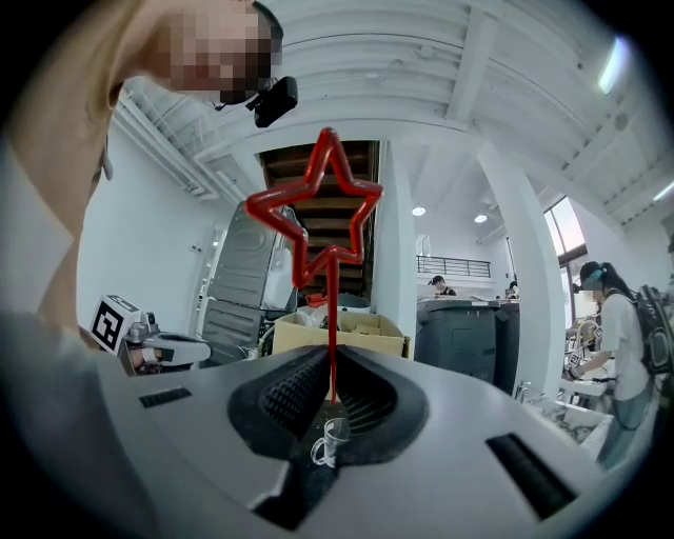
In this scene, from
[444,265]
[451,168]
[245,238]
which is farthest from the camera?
[444,265]

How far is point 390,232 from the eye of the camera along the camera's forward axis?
1.21m

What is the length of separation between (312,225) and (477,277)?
16.130ft

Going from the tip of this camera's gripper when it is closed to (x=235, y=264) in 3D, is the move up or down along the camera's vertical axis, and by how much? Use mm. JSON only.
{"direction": "up", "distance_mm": 75}

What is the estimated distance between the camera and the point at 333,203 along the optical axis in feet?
6.16

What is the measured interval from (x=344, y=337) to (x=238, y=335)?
2.559 feet

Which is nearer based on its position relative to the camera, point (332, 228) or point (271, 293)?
point (271, 293)

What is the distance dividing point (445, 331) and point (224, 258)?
1.60 meters

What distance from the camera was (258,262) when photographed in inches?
40.36

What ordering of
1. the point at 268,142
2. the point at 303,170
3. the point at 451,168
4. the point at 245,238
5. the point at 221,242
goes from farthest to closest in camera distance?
the point at 221,242
the point at 451,168
the point at 303,170
the point at 268,142
the point at 245,238

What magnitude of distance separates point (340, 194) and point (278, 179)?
0.83 metres

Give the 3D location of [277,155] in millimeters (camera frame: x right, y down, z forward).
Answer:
(-718, -1390, 1643)

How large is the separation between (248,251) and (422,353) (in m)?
1.39

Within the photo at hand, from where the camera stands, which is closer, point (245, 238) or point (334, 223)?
point (245, 238)

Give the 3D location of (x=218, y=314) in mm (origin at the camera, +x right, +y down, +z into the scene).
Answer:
(-835, 331, 951)

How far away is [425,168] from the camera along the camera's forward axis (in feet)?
6.89

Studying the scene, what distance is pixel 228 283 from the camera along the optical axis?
3.302 feet

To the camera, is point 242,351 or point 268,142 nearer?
point 242,351

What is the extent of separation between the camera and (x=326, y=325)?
801 mm

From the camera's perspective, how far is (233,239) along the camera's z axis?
1.11 m

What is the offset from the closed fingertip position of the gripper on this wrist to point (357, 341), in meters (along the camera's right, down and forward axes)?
(0.086, 0.215, 0.433)

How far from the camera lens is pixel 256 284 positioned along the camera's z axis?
0.98m

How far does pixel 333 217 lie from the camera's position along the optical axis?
2.10 meters

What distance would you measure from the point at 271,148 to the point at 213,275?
7.287 ft

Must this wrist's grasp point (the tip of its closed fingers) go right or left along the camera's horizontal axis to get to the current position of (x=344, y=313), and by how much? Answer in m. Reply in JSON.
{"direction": "right", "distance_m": 0.072}

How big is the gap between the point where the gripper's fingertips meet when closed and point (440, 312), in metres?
1.01

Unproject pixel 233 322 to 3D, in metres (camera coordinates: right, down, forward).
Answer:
(-0.689, 0.370, 0.924)
